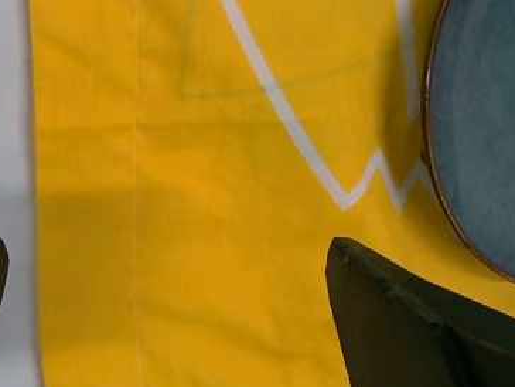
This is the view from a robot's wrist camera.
the yellow placemat at <266, 308> left/right of gripper = Right
TCP approach offset of the yellow placemat at <266, 308> = 41 mm
